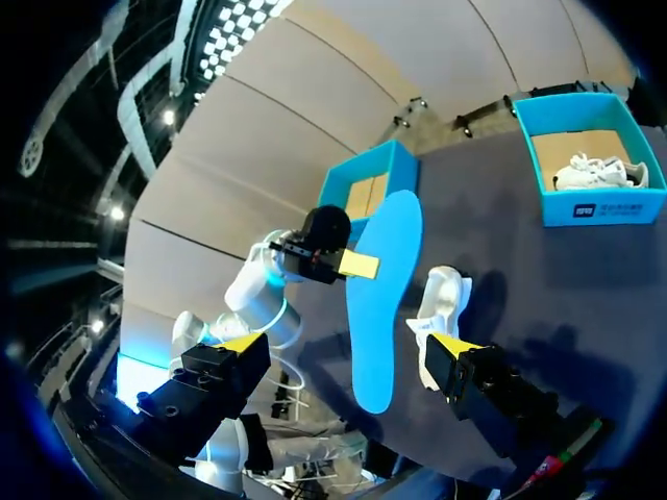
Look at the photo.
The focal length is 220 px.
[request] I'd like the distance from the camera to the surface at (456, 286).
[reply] approximately 419 mm
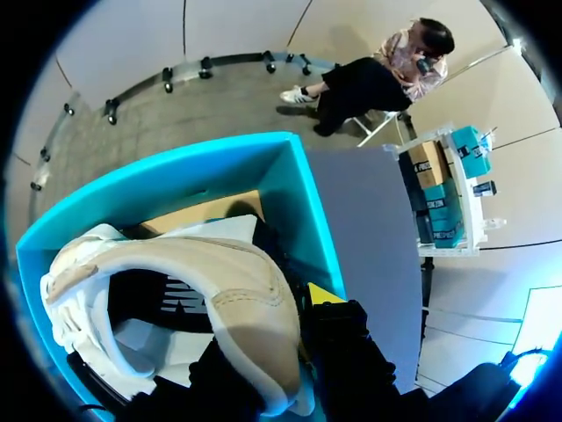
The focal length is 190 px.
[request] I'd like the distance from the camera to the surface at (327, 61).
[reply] approximately 1327 mm
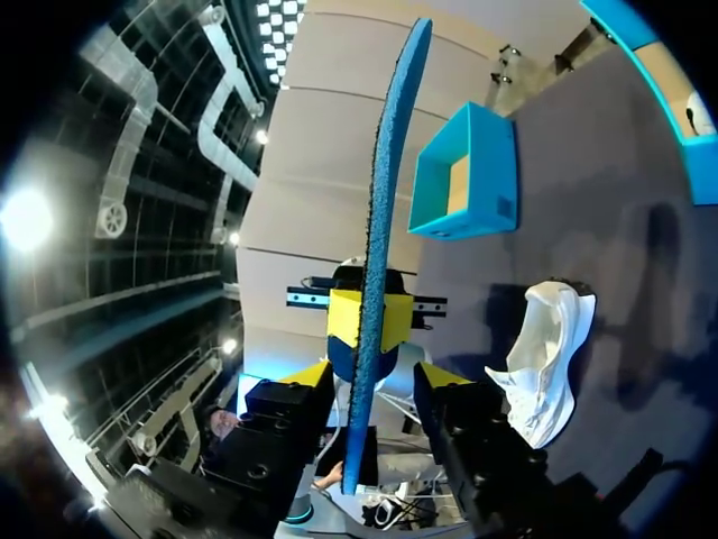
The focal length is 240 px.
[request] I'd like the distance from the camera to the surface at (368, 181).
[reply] approximately 1858 mm
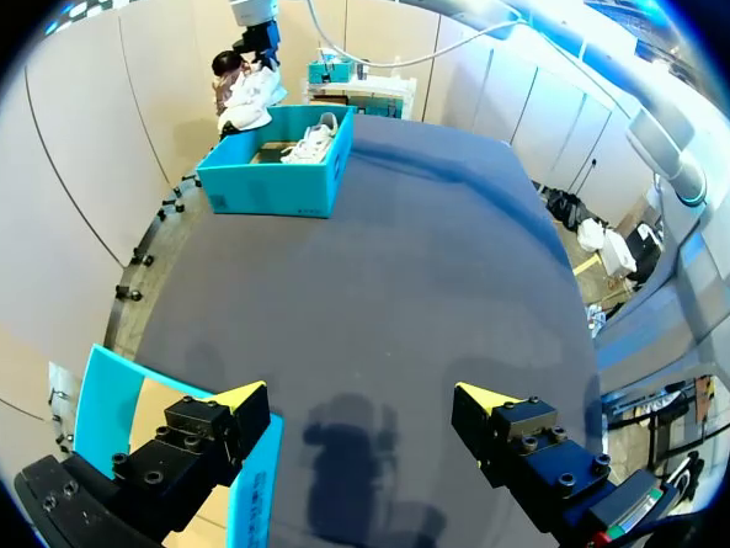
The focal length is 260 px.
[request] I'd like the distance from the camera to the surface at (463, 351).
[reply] approximately 406 mm
